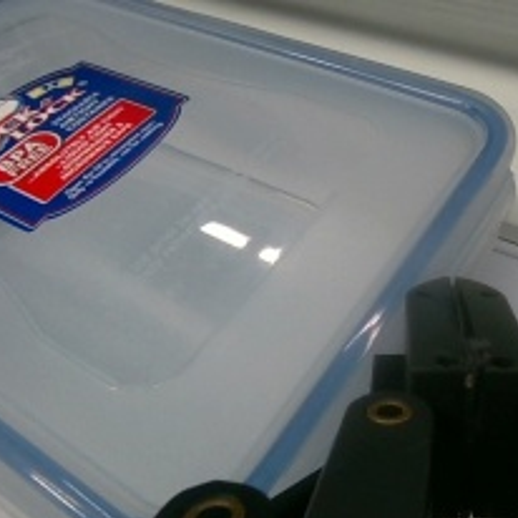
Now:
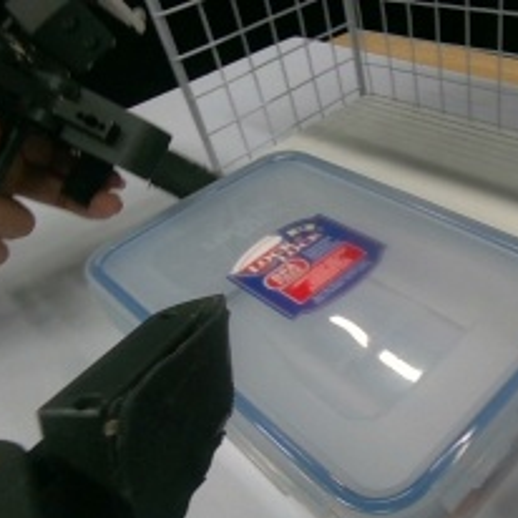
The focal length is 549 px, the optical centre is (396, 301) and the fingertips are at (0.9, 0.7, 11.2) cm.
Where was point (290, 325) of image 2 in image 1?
[27, 241]
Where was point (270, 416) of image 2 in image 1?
out of view
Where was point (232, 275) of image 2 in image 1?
out of view
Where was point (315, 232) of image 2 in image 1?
[74, 89]
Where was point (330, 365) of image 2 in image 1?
[97, 297]
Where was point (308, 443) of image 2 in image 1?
[54, 440]
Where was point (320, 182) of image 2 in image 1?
[86, 15]
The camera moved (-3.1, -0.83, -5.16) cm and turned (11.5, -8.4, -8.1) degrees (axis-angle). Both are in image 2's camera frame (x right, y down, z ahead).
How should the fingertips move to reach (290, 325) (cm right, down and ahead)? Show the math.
In image 1: (27, 241)
Lens distortion: small
Corrected for the turn = (27, 241) rotated by (-11.5, 8.4, 8.1) degrees = (140, 310)
Shift in x = 140 - 290 = -150 px
Pixels from centre = 140 - 396 = -256 px
Depth = (focal length × move right - pixels from centre × move ahead) / shift = (549 × (-3.1) - (-256) × (-5.16)) / (-150) = (-1701.9 - 1320.96) / (-150) = -3022.86 / (-150) = 20.2 cm
Right of the camera = (x - centre x) × depth / focal length = (290 - 396) × 20.2 / 549 = -3.9 cm
Down from the camera = (y - centre y) × depth / focal length = (325 - 301) × 20.2 / 549 = 0.9 cm
Offset = (right, down, depth) - fingertips = (-3.9, 0.9, 20.2) - (0.9, 0.7, 11.2) = (-4.8, 0.2, 9.0) cm
Is that point where the fingertips would close? no
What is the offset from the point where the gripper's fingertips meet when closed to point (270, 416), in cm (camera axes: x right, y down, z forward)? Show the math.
In image 1: out of view, so can't triangulate
Estimated depth ≈ 16.8 cm
Right of the camera = (x - centre x) × depth / focal length = (270 - 396) × 16.8 / 549 = -3.9 cm
Down from the camera = (y - centre y) × depth / focal length = (416 - 301) × 16.8 / 549 = 3.5 cm
Offset = (right, down, depth) - fingertips = (-3.9, 3.5, 16.8) - (0.9, 0.7, 11.2) = (-4.8, 2.8, 5.6) cm
Is that point where the fingertips would close? no
